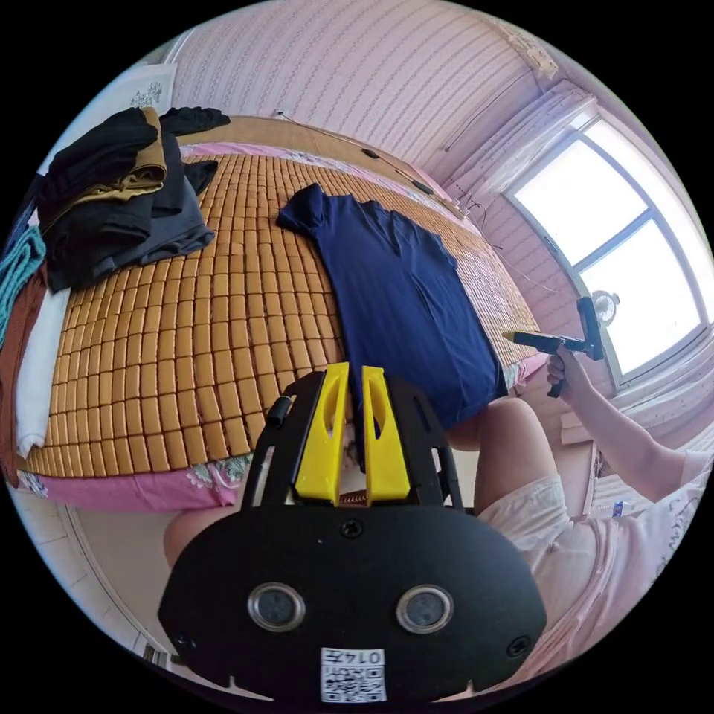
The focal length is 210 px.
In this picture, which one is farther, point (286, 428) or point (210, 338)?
point (210, 338)

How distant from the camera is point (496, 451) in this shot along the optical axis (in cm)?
44.7

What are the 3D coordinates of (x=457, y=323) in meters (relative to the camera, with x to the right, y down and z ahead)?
(0.276, -0.116, 0.553)

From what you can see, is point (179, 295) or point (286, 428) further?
point (179, 295)

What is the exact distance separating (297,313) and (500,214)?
2.572m

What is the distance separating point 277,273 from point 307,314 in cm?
9.7

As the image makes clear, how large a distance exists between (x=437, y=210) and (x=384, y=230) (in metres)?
0.825

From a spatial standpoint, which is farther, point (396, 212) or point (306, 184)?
point (396, 212)

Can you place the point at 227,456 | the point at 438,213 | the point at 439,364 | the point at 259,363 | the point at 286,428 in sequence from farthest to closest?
1. the point at 438,213
2. the point at 439,364
3. the point at 259,363
4. the point at 227,456
5. the point at 286,428

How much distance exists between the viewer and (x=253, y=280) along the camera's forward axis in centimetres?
31.1

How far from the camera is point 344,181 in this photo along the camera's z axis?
25.57 inches

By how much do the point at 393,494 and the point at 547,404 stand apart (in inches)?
93.06

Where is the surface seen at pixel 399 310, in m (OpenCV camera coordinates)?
(0.086, -0.118, 0.450)

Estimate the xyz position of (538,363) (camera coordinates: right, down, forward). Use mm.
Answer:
(984, -5, 915)

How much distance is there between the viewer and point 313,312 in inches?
13.75

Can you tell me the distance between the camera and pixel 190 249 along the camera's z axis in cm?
26.5

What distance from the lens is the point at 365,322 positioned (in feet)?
1.288

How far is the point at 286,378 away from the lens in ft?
0.925

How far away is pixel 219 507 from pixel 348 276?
0.469 metres

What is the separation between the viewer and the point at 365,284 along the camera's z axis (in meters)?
0.433

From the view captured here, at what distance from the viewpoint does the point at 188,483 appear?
18.6cm

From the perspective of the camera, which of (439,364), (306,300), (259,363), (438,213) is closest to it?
(259,363)

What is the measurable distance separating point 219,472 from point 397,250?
0.652 metres
